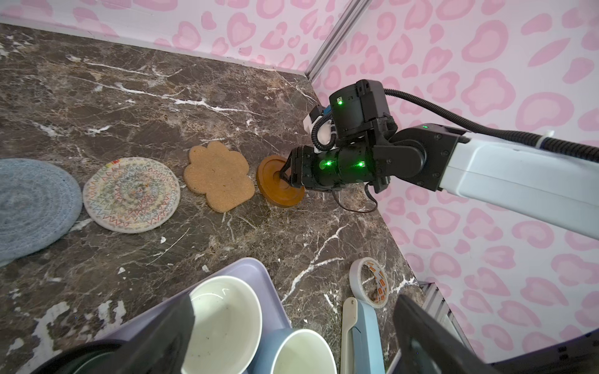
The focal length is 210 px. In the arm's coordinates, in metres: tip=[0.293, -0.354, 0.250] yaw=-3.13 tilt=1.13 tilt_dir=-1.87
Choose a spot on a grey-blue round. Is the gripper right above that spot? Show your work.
Grey-blue round: at (44, 220)
Where the gripper would land: (187, 324)
Gap right in the picture: about -0.170 m
Gap up in the picture: about 0.090 m
Picture right, in the arm's axes = (cos(yaw), sin(yaw)) = (cos(-3.13), sin(-3.13)) = (-1.000, -0.012)
Picture up, in the arm's axes = (-sin(yaw), cos(yaw)) = (0.012, -1.000)
Move = gap right * picture right + gap up * picture up = -0.170 * (-1.000, -0.012) + 0.090 * (0.012, -1.000) = (0.171, -0.088) m
Target = tip + move = (0.293, -0.354) + (0.171, -0.088) = (0.464, -0.442) m
Length of the move = sqrt(0.171^2 + (-0.088)^2) = 0.192 m
Lined up (within 0.02 m)? 0.192 >= 0.02, so no
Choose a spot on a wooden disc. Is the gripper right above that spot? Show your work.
Wooden disc: at (281, 195)
Where the gripper would land: (187, 324)
Gap right in the picture: about 0.121 m
Gap up in the picture: about 0.203 m
Picture right, in the arm's axes = (cos(yaw), sin(yaw)) = (cos(-3.13), sin(-3.13)) = (-1.000, -0.012)
Picture up, in the arm's axes = (-sin(yaw), cos(yaw)) = (0.012, -1.000)
Move = gap right * picture right + gap up * picture up = 0.121 * (-1.000, -0.012) + 0.203 * (0.012, -1.000) = (-0.119, -0.204) m
Target = tip + move = (0.293, -0.354) + (-0.119, -0.204) = (0.174, -0.558) m
Length of the move = sqrt((-0.119)^2 + (-0.204)^2) = 0.236 m
Lined up (within 0.02 m)? 0.236 >= 0.02, so no
